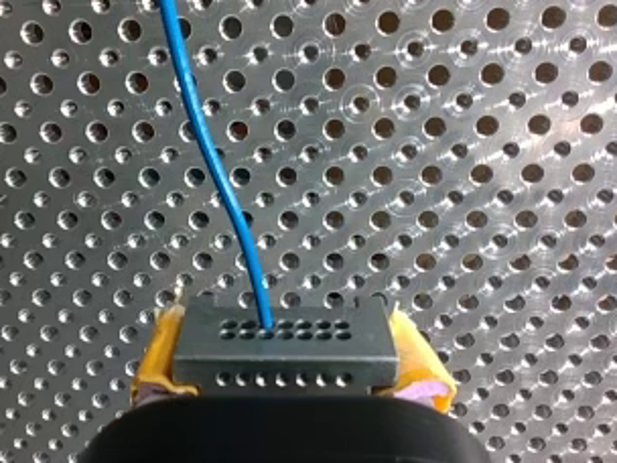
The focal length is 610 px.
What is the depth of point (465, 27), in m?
0.230
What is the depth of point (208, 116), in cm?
25.2
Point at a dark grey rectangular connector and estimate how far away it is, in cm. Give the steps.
Position in the image: (325, 354)
Opposite edges: (177, 345), (394, 348)
Apparent size = sqrt((394 - 177)^2 + (348 - 345)^2) = 217 px
Physical size: about 4.1 cm
Distance = focal length * physical size / apparent size = 610 * 4.1 / 217 = 11.5 cm
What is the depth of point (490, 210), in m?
0.258
